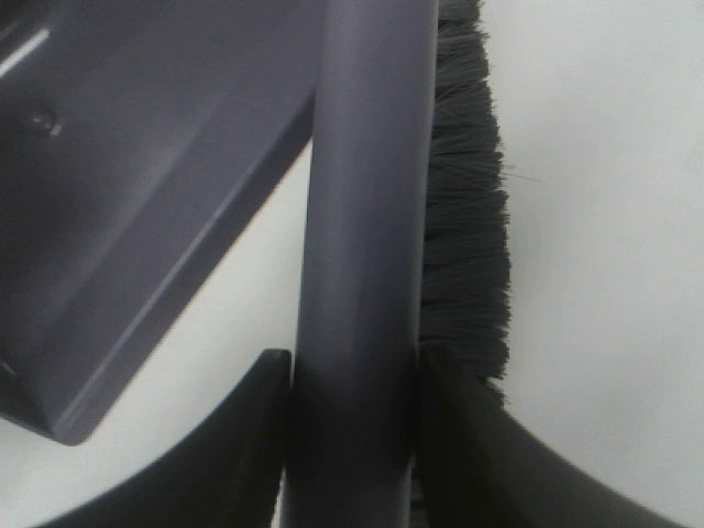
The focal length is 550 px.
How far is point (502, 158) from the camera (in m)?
0.193
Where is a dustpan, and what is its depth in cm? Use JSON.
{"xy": [121, 186], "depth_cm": 18.0}
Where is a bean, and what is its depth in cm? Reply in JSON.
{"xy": [43, 121], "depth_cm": 17.7}
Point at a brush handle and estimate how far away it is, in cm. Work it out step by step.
Pixel: (359, 276)
Opposite edges: (304, 260), (420, 267)
Span in pixels = sqrt((420 - 304)^2 + (267 - 260)^2) = 116 px
Physical span ≈ 2.4 cm
Distance = focal length * physical span / span in pixels = 550 * 2.4 / 116 = 11.4 cm
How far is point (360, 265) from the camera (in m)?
0.106
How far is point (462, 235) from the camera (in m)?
0.186
